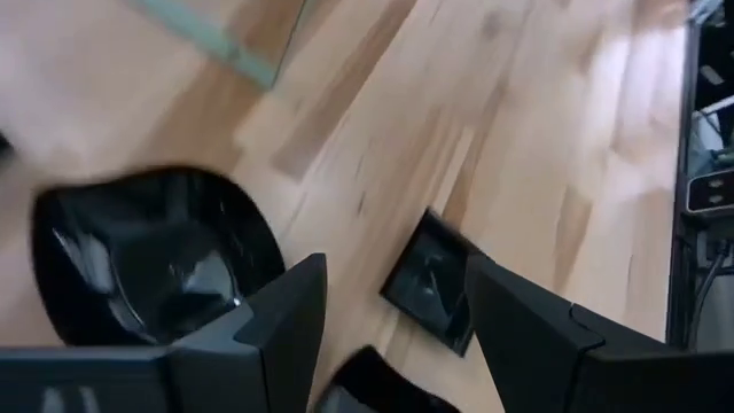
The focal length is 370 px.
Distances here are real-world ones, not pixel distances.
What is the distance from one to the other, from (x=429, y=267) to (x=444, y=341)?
0.04 m

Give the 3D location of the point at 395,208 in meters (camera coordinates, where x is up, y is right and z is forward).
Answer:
(0.001, 0.016, 0.228)

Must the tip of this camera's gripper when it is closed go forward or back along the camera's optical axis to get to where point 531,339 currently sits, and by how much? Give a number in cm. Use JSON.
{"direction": "back", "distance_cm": 3.7}

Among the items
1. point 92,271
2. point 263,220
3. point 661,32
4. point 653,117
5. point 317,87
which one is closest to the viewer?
point 92,271

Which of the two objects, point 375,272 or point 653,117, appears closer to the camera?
point 375,272

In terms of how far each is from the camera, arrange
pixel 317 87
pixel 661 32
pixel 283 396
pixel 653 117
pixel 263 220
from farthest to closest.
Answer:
pixel 661 32
pixel 653 117
pixel 317 87
pixel 263 220
pixel 283 396

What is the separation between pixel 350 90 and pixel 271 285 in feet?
0.59

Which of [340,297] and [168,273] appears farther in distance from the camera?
[340,297]

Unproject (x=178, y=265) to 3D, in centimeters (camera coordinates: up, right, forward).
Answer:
(-2.3, -7.7, 15.0)

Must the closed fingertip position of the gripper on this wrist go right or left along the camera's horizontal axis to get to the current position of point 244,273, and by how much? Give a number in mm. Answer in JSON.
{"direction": "left", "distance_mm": 64}

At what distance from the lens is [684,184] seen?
361mm

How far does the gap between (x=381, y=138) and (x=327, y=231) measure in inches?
2.85

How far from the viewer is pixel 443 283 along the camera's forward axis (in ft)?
0.70

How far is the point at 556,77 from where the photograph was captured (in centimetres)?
33.5

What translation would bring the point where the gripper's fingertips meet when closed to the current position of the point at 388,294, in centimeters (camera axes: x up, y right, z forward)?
(-2.6, 0.0, 8.7)

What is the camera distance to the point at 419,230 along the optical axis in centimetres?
21.7

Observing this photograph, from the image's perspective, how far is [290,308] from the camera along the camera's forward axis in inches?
2.77

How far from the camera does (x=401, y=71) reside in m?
0.26

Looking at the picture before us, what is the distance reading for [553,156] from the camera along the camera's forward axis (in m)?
0.30

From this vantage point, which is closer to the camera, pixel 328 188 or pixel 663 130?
pixel 328 188

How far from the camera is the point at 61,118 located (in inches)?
6.56

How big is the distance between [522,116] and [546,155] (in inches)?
1.46

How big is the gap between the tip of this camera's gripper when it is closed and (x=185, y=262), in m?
0.10

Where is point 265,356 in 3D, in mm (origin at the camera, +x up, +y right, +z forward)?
(-22, -16, 57)

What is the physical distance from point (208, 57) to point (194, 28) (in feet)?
0.06

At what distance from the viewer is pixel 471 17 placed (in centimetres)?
30.6

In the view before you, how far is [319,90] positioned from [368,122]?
1.42 inches
